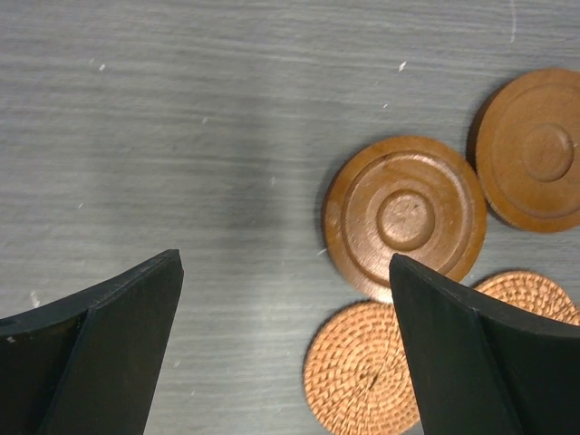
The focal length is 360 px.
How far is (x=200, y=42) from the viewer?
0.213 metres

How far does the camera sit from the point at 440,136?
0.774 feet

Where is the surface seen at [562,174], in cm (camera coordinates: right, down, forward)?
(18.7, -3.1, 24.1)

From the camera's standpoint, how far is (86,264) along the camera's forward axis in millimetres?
215

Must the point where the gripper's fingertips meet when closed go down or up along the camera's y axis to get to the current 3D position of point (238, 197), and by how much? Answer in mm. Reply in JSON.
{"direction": "up", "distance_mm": 31}

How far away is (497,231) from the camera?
0.246 m

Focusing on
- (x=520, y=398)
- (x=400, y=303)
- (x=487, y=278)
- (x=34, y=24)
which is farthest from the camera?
(x=487, y=278)

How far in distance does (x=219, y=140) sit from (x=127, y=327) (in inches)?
5.67

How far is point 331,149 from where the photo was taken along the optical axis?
228mm

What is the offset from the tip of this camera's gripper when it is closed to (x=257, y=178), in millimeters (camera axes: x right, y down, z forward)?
(-18, -42, 74)

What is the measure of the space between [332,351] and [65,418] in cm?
17.9

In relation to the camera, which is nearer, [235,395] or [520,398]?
[520,398]

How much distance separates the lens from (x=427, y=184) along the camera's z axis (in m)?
0.228

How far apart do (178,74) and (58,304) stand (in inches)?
6.53

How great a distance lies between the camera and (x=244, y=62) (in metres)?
0.217

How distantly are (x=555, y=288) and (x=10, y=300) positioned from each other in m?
0.359

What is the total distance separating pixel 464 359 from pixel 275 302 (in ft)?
0.510

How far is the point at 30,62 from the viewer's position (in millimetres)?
203

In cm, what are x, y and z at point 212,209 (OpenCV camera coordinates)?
(-4.8, -0.6, 22.2)

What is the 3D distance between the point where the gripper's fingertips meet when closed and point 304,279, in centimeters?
8.6

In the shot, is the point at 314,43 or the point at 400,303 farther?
the point at 314,43

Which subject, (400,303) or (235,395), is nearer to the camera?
(400,303)

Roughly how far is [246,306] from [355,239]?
82 mm

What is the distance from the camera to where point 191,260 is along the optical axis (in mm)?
222

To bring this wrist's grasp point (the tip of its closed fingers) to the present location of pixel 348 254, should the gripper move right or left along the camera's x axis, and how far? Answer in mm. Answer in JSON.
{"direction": "right", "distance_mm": 39}

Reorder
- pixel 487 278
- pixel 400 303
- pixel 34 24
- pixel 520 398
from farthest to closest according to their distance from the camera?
1. pixel 487 278
2. pixel 34 24
3. pixel 400 303
4. pixel 520 398

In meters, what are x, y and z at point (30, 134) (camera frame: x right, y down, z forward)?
(-0.152, -0.049, 0.205)
